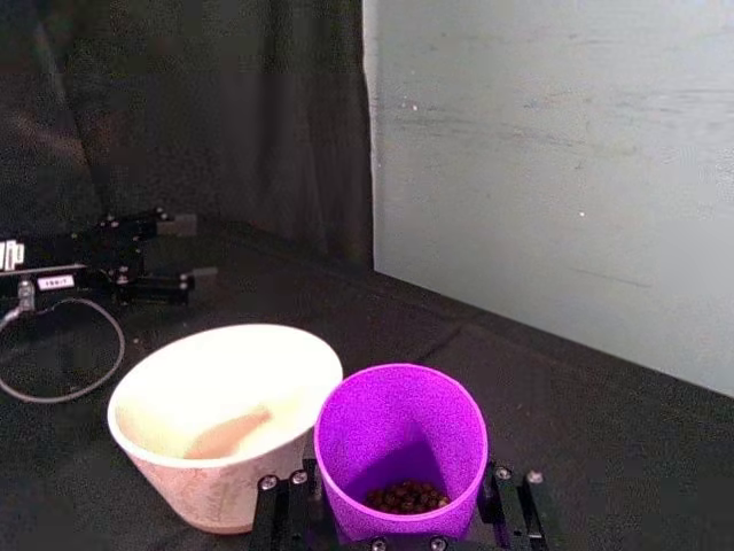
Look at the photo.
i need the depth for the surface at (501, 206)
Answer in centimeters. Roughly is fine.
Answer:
77
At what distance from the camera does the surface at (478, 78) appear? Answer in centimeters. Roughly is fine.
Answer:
73
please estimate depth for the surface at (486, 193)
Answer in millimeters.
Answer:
782
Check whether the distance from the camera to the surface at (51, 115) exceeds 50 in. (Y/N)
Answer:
N
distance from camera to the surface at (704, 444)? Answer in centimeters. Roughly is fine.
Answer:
32
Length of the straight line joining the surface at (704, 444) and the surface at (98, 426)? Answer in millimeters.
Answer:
450
